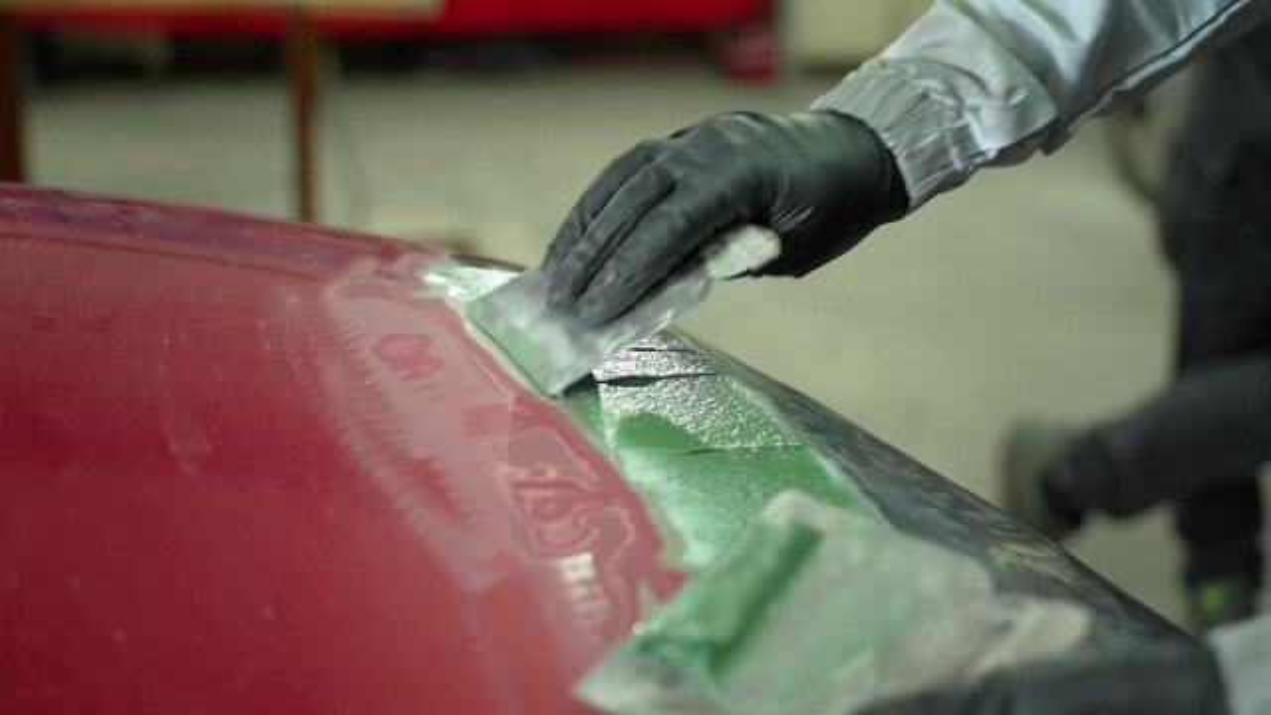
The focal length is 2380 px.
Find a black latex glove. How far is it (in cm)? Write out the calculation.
Pixel: (721, 195)
Edges: (547, 255), (888, 151)
Size in pixels = √((888 - 547)² + (255 - 151)²) = 357 px
Real size ≈ 19.1 cm
Depth = focal length · real size / size in pixels = 2380 · 19.1 / 357 = 127.3 cm
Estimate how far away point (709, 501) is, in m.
1.13
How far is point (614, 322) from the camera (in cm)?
123.5
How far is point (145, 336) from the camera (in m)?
1.20
